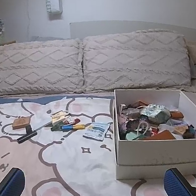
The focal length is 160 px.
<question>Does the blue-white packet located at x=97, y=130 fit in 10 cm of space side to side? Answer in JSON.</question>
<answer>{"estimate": true}</answer>
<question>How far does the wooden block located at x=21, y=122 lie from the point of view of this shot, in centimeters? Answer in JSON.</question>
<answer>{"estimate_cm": 62.7}</answer>
